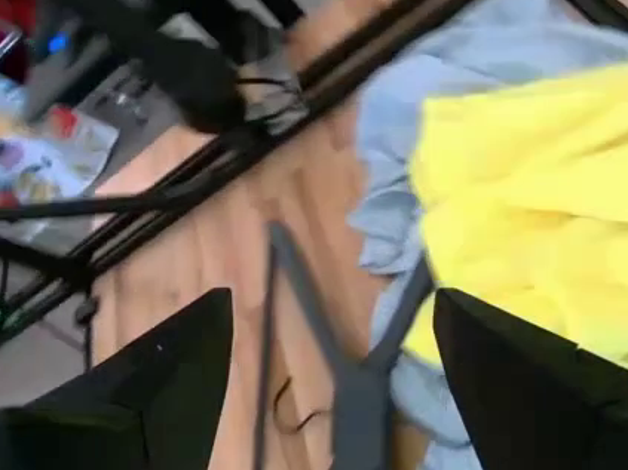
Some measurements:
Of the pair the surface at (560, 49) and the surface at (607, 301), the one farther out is the surface at (560, 49).
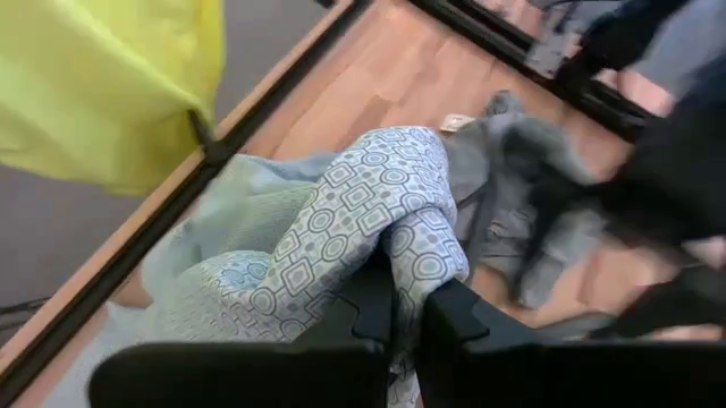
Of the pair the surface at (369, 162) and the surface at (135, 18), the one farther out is the surface at (135, 18).
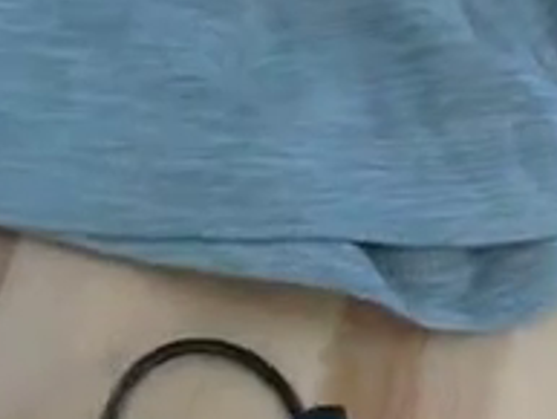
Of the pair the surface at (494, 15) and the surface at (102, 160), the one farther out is the surface at (494, 15).
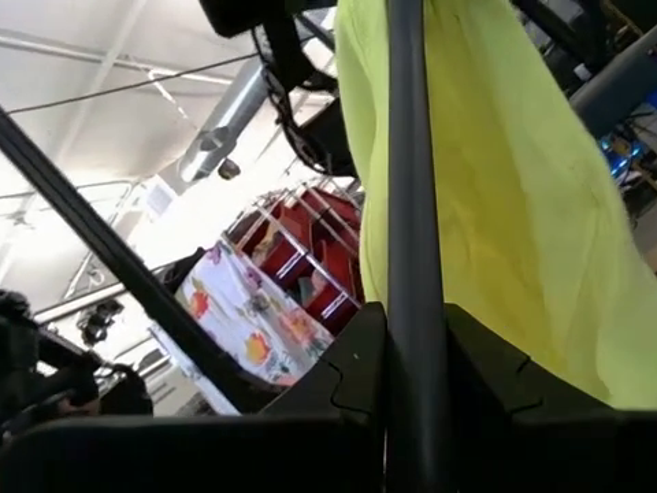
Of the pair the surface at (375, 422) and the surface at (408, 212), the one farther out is the surface at (408, 212).
